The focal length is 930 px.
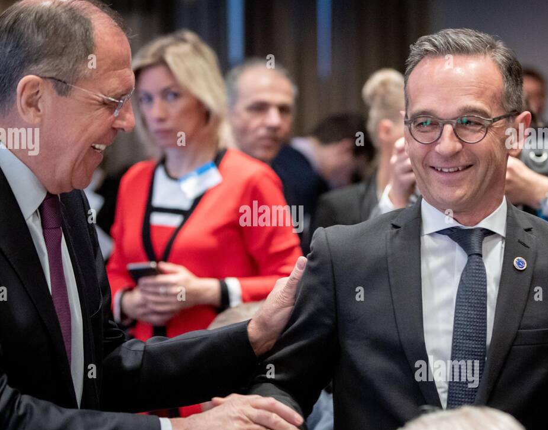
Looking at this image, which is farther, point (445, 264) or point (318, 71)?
point (318, 71)

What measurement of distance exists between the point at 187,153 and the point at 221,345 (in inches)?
41.2

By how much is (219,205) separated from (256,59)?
5.00 ft

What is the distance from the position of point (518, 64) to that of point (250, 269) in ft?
3.94

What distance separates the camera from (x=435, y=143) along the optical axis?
5.55 ft

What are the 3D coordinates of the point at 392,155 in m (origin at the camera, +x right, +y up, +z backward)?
(0.30, 0.15, -2.36)

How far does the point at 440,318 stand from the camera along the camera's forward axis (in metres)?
1.71

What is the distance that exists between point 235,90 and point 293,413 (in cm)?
230

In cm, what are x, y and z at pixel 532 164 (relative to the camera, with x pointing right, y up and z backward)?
(66, 13, -236)

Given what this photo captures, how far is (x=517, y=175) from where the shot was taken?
82.6 inches

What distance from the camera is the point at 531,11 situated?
6.95m

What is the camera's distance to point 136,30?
701cm

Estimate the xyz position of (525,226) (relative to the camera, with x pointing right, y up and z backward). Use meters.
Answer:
(0.48, -0.02, -1.76)

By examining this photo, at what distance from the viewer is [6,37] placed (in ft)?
5.69

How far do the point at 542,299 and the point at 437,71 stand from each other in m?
0.46

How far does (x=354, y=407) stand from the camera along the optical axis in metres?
1.75

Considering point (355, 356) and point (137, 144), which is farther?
point (137, 144)

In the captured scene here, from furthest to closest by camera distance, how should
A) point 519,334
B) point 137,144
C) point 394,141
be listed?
point 137,144 → point 394,141 → point 519,334

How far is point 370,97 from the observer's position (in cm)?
314

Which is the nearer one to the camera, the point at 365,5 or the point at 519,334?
the point at 519,334

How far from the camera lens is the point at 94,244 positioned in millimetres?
2006

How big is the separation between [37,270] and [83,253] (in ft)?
0.69

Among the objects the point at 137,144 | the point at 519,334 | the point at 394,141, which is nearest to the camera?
the point at 519,334
